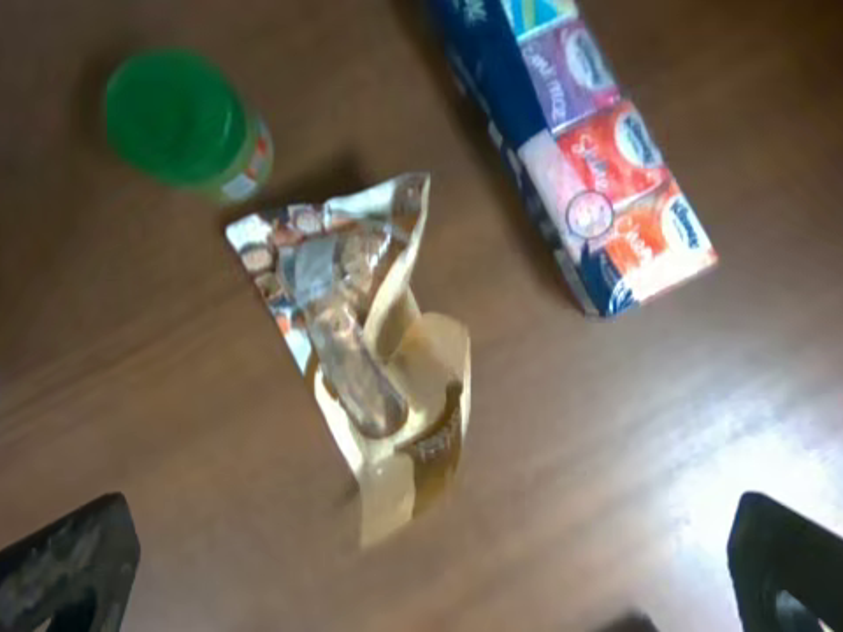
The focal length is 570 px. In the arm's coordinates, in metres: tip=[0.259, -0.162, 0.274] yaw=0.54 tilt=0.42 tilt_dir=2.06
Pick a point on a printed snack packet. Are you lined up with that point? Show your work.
Printed snack packet: pixel (329, 255)
Spot straight below the gripper: (431, 369)
Error right in the picture ≈ -0.060 m
Error up in the picture ≈ 0.067 m
Picture right, in the arm's axes = (cos(yaw), sin(yaw)) = (cos(0.54), sin(0.54)) = (0.858, 0.514)
Picture up, in the arm's axes = (-sin(yaw), cos(yaw)) = (-0.514, 0.858)
Move = error right × picture right + error up × picture up = -0.060 × (0.858, 0.514) + 0.067 × (-0.514, 0.858) = (-0.086, 0.027) m
New position = tip + move = (0.259, -0.162) + (-0.086, 0.027) = (0.173, -0.135) m
Length of the move = √((-0.086)² + 0.027²) = 0.090 m
Lined up (within 0.02 m)? 0.090 ≥ 0.02, so no
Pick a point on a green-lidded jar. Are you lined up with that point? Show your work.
Green-lidded jar: pixel (185, 132)
Spot straight below the gripper: (431, 369)
Error right in the picture ≈ -0.127 m
Error up in the picture ≈ 0.125 m
Picture right, in the arm's axes = (cos(yaw), sin(yaw)) = (cos(0.54), sin(0.54)) = (0.858, 0.514)
Picture up, in the arm's axes = (-sin(yaw), cos(yaw)) = (-0.514, 0.858)
Move = error right × picture right + error up × picture up = -0.127 × (0.858, 0.514) + 0.125 × (-0.514, 0.858) = (-0.173, 0.042) m
New position = tip + move = (0.259, -0.162) + (-0.173, 0.042) = (0.086, -0.120) m
Length of the move = √((-0.173)² + 0.042²) = 0.178 m
Lined up (within 0.02 m)? 0.178 ≥ 0.02, so no
